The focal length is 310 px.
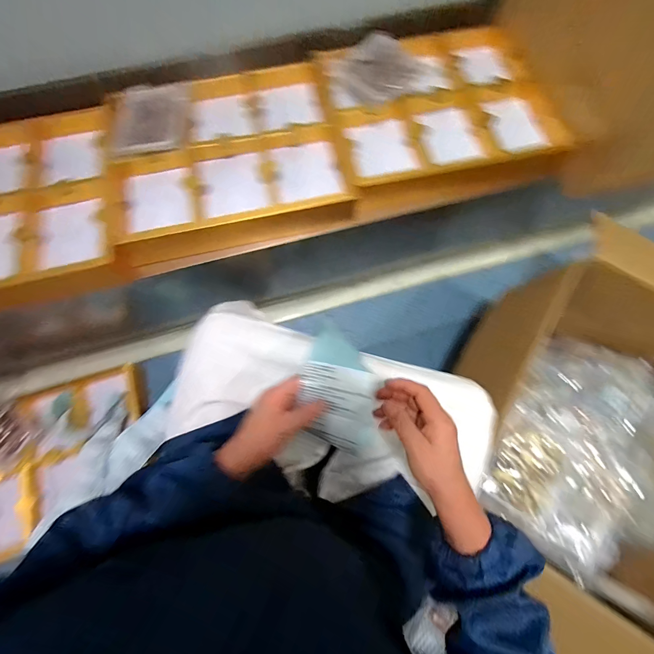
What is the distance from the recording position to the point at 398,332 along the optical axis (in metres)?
0.975

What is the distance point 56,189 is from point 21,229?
10.1 cm

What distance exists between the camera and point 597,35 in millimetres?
576

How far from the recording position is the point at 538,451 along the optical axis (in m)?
0.540

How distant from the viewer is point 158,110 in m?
0.621

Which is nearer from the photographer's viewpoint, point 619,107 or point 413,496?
point 413,496

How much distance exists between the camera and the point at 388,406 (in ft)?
1.097

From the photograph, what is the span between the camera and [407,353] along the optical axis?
0.941 m

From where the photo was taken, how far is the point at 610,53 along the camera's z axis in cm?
57.2

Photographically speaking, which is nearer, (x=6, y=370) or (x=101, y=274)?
(x=101, y=274)

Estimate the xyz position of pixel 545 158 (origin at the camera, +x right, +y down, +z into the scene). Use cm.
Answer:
(43.2, -33.3, 60.8)

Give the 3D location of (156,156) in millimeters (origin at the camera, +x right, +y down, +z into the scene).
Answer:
(-338, -338, 611)

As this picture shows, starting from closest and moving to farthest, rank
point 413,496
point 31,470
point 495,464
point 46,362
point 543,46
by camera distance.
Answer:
point 413,496 → point 495,464 → point 543,46 → point 31,470 → point 46,362

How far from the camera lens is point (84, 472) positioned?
778 mm

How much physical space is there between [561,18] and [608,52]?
11.5 cm

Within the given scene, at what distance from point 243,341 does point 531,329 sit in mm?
538

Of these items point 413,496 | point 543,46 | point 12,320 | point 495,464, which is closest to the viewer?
point 413,496

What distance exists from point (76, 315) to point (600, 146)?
4.248ft

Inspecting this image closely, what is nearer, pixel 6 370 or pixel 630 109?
pixel 630 109

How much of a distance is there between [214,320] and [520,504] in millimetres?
619

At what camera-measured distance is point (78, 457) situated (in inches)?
30.96

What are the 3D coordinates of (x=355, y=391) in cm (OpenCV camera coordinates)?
(3.4, 7.7, 36.8)

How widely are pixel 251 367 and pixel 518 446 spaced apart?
494 mm
